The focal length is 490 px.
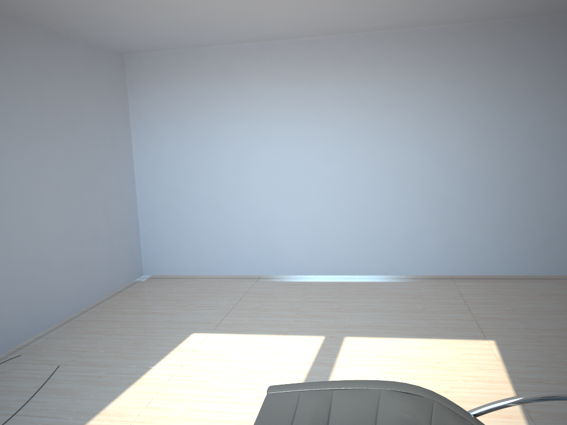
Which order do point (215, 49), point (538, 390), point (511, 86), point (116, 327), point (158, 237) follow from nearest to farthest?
point (538, 390), point (116, 327), point (511, 86), point (215, 49), point (158, 237)

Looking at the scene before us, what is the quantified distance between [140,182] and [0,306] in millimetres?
2661

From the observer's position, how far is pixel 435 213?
5821mm

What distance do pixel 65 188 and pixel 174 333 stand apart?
6.24 ft

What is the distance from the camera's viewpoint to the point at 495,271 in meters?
5.79

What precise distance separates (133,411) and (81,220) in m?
2.71

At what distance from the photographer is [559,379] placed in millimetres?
3322

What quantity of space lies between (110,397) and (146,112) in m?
3.94

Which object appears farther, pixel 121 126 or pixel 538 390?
pixel 121 126

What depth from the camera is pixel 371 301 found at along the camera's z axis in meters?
5.18

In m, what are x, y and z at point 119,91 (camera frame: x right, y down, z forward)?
(-2.05, -1.52, 6.12)

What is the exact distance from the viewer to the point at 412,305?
4974 mm

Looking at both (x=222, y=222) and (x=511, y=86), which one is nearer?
(x=511, y=86)

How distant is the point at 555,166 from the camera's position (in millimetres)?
5512

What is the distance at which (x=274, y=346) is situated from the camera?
412cm

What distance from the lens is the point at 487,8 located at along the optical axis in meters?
4.93

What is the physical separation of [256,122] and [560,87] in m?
3.45

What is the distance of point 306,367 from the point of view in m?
3.69

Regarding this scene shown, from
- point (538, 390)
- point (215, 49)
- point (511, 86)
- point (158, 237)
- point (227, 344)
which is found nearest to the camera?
point (538, 390)

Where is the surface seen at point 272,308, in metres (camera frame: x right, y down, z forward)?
(-0.12, 1.00, 5.10)

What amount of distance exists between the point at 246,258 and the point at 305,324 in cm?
191

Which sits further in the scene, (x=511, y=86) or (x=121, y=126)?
(x=121, y=126)

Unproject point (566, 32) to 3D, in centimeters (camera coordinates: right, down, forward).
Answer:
(307, -195, 531)
